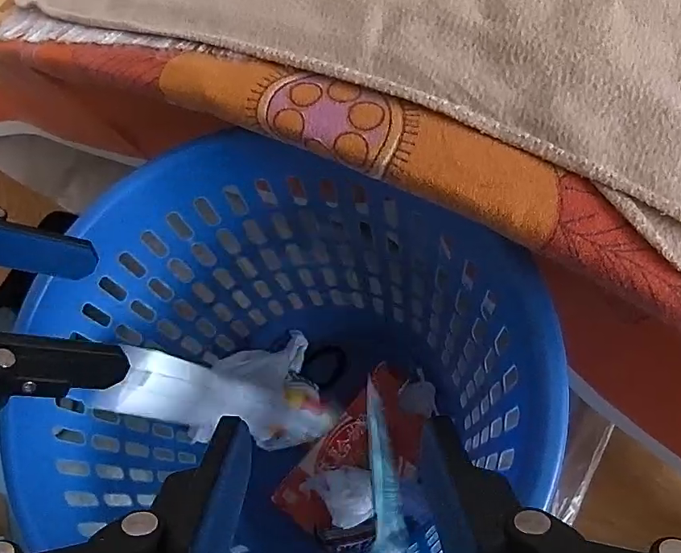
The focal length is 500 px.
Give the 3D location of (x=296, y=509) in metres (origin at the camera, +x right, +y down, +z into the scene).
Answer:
(-0.035, 0.184, 0.361)

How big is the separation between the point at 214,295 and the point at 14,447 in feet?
0.569

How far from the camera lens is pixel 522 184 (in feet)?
0.456

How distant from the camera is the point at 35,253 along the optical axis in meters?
0.171

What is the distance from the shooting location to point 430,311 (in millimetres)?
310

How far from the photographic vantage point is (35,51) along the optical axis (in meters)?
0.227

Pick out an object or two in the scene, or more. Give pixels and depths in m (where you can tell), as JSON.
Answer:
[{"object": "red packet", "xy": [323, 460], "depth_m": 0.375}, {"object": "blue perforated basket", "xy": [508, 380], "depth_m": 0.207}, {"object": "long white wrapper", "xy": [178, 388]}, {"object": "blurred blue-and-white wrapper", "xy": [383, 484]}, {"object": "tan blanket", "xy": [588, 34], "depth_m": 0.148}]

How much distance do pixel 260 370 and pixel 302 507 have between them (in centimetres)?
11.6

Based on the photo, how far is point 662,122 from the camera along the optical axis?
0.133m

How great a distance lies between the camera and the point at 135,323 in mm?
285

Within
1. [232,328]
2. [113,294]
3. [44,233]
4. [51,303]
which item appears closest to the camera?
[44,233]

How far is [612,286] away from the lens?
13.0cm

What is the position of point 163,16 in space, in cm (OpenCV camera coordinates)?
(-8.2, -12.2, 19.8)

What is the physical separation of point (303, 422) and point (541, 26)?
31.6 centimetres

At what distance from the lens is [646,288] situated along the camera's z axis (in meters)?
0.123

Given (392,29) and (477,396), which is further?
(477,396)

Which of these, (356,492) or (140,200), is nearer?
(140,200)

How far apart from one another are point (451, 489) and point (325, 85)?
0.135 metres
